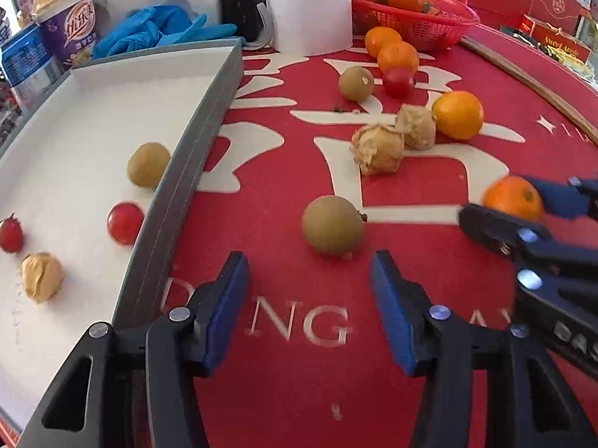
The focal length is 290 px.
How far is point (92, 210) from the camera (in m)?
0.14
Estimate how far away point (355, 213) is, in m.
0.12
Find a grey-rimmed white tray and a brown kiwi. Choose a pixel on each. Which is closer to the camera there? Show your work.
Grey-rimmed white tray: pixel (203, 128), depth ≈ 15.8 cm
Brown kiwi: pixel (333, 224), depth ≈ 11.6 cm
Compare the depths: 11.6 < 15.8
Answer: brown kiwi
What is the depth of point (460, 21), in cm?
22.0
